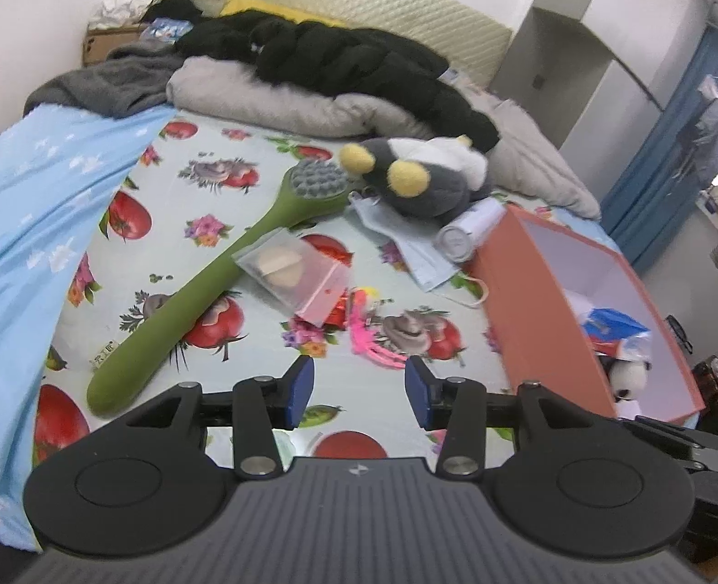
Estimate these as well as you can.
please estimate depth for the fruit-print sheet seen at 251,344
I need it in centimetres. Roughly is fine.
The camera depth at the fruit-print sheet seen at 251,344 is 31cm.

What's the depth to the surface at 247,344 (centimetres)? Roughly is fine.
The estimated depth of the surface at 247,344 from the camera is 30cm.

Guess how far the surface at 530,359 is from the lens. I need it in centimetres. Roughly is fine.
The camera sees the surface at 530,359 at a depth of 35cm.

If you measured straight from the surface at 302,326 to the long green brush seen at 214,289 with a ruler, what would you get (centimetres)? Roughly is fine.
The vector from the surface at 302,326 to the long green brush seen at 214,289 has a length of 10cm.

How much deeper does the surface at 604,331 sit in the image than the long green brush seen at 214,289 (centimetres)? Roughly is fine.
Along the optical axis, the surface at 604,331 is offset behind the long green brush seen at 214,289 by 11cm.

